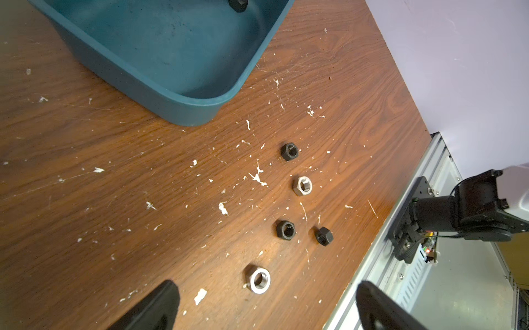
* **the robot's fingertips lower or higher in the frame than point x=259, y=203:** lower
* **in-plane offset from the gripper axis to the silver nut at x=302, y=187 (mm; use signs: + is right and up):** 52, -40
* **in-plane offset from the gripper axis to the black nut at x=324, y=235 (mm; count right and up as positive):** 78, -85
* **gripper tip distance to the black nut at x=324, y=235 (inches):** 6.7
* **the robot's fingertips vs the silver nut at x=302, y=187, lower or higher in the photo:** lower
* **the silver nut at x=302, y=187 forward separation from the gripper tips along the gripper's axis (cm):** 16.6
